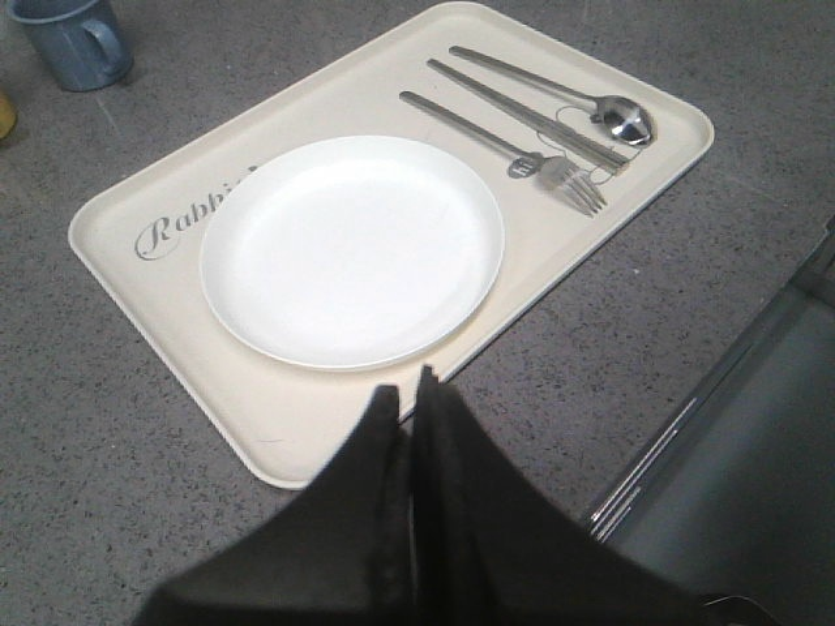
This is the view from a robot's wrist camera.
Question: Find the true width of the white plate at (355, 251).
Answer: Around 18.2 cm across.

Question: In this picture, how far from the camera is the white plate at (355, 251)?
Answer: About 40.2 cm from the camera.

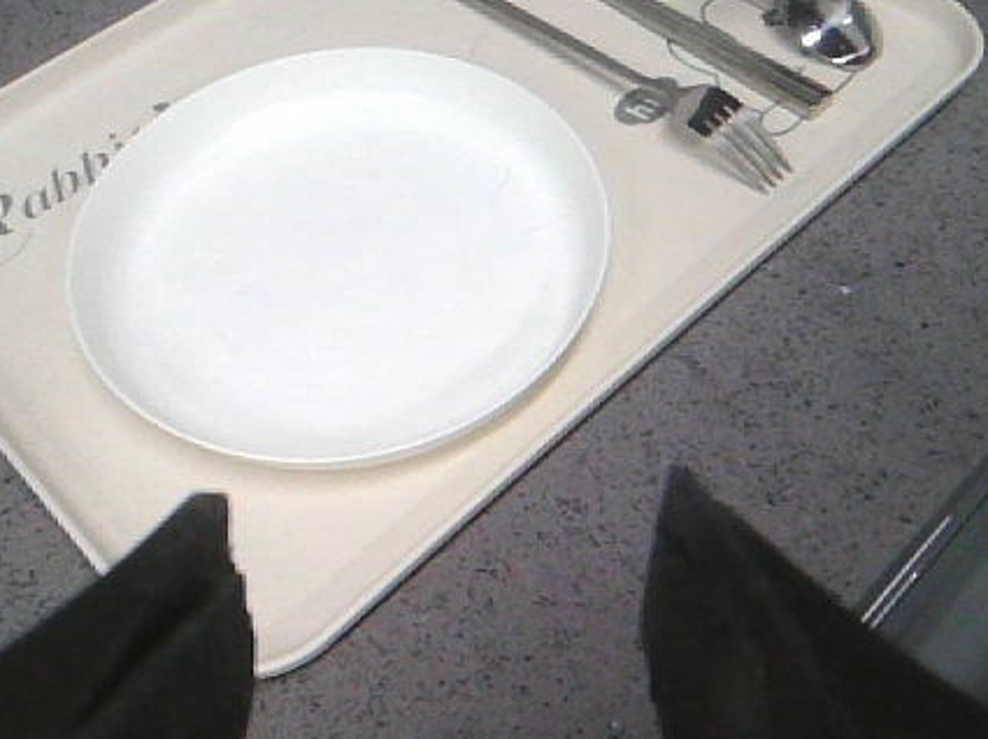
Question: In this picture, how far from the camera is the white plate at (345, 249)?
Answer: About 40.3 cm from the camera.

